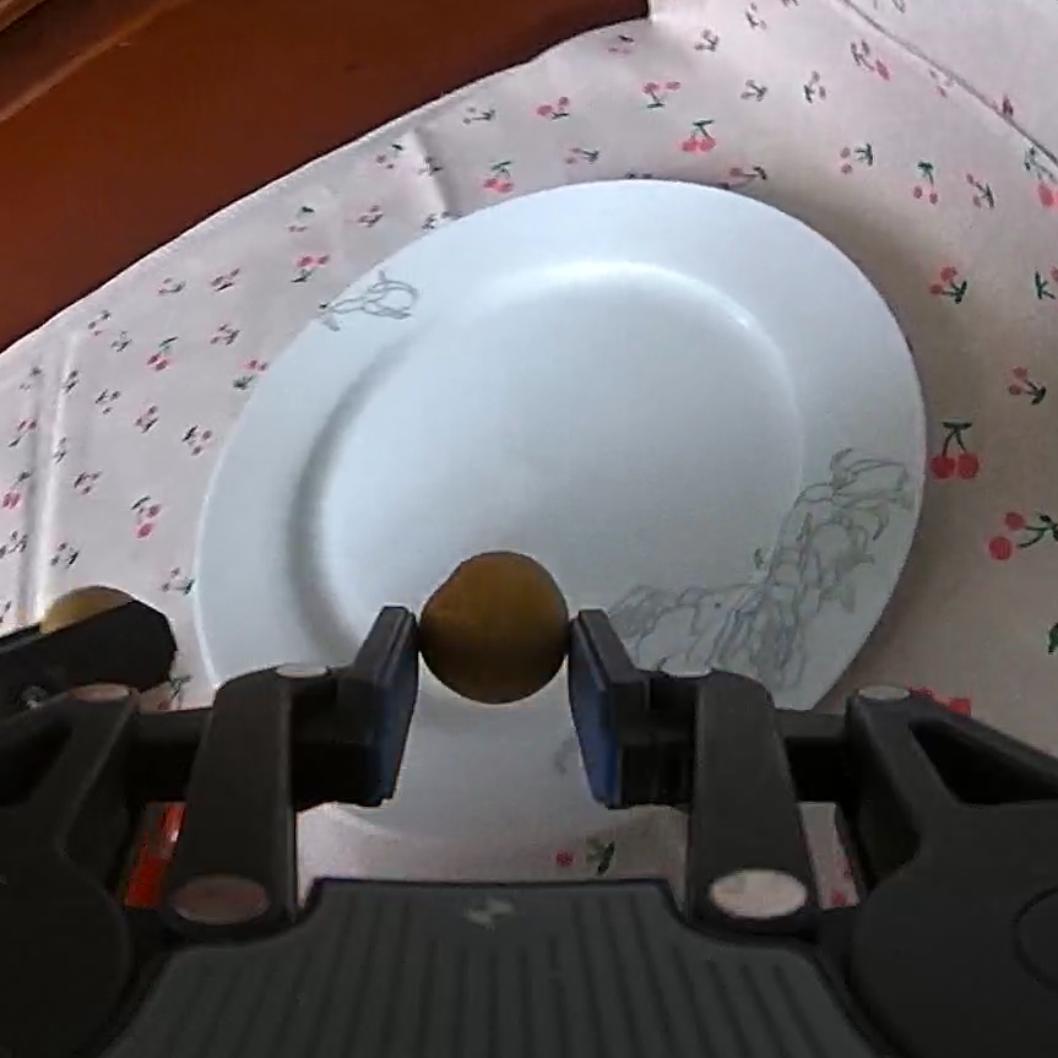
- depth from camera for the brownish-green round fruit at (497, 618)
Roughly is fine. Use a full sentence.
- Relative to the camera, the brownish-green round fruit at (497, 618) sits at a depth of 5 in.
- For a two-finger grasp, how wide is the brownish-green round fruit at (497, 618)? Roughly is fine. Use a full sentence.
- To grasp the brownish-green round fruit at (497, 618), the gripper must open about 1 in.
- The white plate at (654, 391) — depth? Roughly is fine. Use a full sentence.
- From the lens, the white plate at (654, 391) is about 10 in away.
